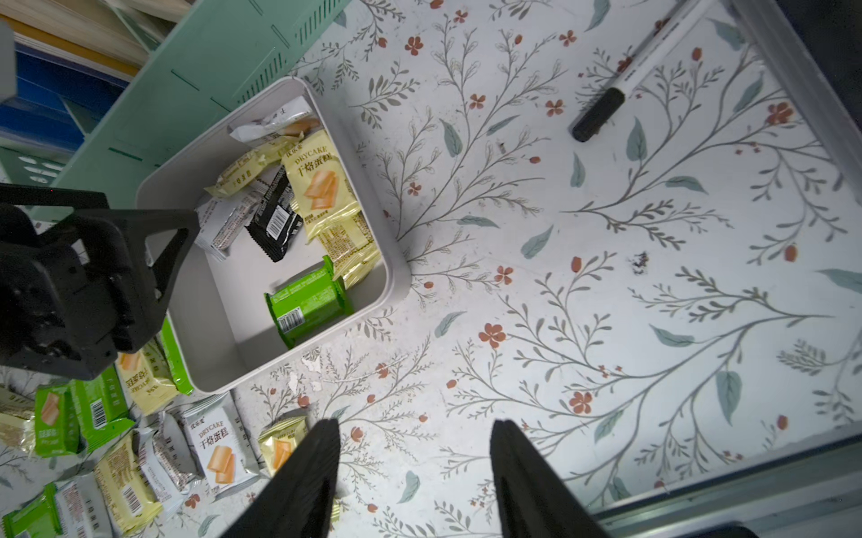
Q: How far are the pincers' tips from the green packet (inches)?
A: Approximately 7.7 inches.
